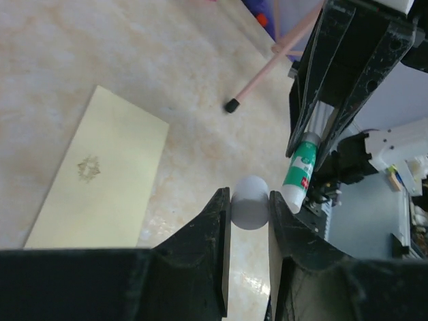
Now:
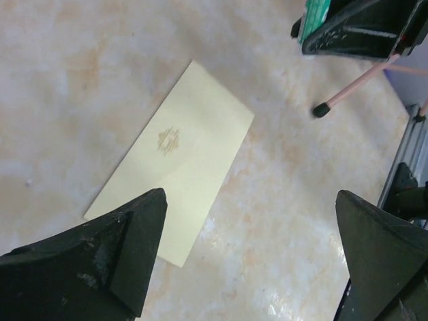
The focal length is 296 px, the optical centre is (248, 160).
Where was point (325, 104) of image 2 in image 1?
[235, 99]
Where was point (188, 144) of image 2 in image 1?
[109, 167]
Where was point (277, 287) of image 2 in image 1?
hidden
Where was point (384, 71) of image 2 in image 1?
[287, 55]
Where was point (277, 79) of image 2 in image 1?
[185, 85]
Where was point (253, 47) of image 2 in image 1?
[156, 58]
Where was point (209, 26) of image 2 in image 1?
[107, 46]
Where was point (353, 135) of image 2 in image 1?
[266, 121]
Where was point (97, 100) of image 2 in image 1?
[4, 147]
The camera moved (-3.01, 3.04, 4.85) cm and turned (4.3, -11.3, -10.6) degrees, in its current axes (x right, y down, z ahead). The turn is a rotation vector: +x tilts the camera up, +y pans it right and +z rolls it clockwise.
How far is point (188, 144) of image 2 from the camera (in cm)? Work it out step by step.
Same point in image 1: (109, 167)
Lens distortion: small
Without the rotation = (109, 167) rotated by (-4.3, 11.3, 10.6) degrees = (174, 169)
Shift in y = 169 - 144 = 25 px
Pixels from centre = 169 - 160 = 9 px
Depth = (focal length * move down - pixels from centre * move ahead) / shift = (296 * 3.04 - 9 * 4.85) / 25 = (899.84 - 43.65) / 25 = 856.19 / 25 = 34.2 cm
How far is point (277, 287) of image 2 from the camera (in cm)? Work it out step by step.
Same point in image 1: hidden, so can't triangulate
Depth by eye: about 37.7 cm
